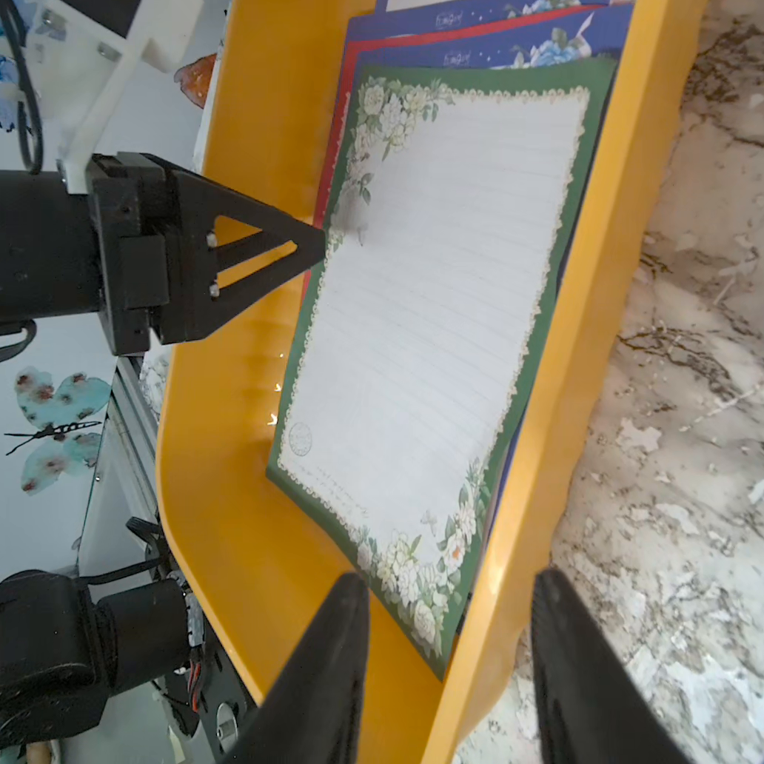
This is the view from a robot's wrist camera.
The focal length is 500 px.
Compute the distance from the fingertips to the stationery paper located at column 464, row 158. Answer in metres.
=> roughly 0.189 m
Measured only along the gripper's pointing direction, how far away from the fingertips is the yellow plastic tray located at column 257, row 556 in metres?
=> roughly 0.133 m
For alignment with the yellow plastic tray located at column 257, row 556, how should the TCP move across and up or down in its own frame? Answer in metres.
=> left 0.103 m, then down 0.150 m
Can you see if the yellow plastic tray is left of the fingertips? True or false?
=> true
